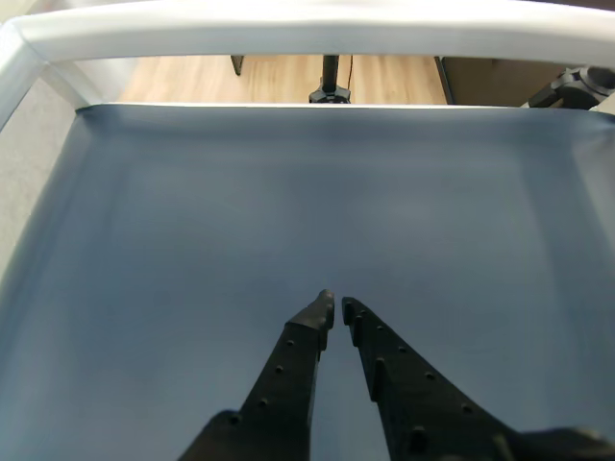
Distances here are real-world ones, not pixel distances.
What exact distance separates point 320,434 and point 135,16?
35.1 centimetres

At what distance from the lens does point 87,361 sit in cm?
18.2

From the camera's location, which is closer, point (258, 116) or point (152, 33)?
point (152, 33)

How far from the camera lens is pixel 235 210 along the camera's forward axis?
0.224 metres

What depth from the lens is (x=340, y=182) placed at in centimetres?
23.0

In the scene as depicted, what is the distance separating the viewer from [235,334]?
18.6 centimetres

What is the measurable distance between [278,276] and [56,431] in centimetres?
19.6

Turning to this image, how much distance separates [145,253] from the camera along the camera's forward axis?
0.212 meters

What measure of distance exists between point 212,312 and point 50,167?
0.252 m

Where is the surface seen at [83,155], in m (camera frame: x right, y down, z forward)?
(-0.235, -0.081, 0.253)

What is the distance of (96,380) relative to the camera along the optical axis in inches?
6.99

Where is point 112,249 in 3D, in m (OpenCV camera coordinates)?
(-0.171, 0.017, 0.214)

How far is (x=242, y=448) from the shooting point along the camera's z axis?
0.055m

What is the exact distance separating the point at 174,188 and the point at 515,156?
34.0 centimetres

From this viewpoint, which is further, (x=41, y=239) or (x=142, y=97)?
(x=142, y=97)

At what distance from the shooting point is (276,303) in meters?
0.193

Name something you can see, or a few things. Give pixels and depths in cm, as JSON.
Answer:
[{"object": "white frame rail", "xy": [307, 34], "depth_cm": 18.9}, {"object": "wooden floor", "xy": [278, 83], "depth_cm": 126.5}]

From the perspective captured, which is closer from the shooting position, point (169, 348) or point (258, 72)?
point (169, 348)
